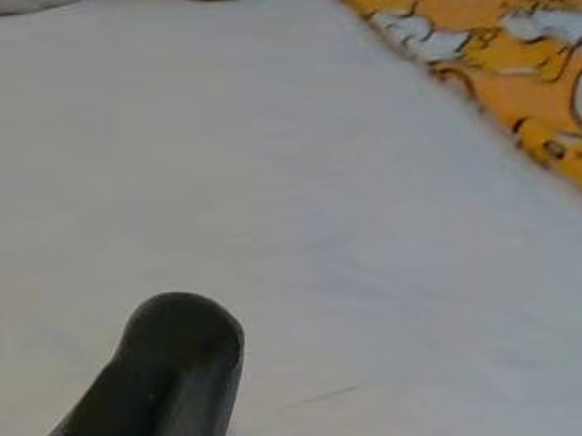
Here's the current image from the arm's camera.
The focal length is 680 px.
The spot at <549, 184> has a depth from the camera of 496 millimeters.
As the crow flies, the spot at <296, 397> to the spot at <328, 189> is 208 millimeters.
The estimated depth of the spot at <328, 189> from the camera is 490 millimeters.
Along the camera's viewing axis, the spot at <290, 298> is 380 millimeters out.
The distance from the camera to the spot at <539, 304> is 370 millimeters.
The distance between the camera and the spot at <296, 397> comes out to 312 millimeters.
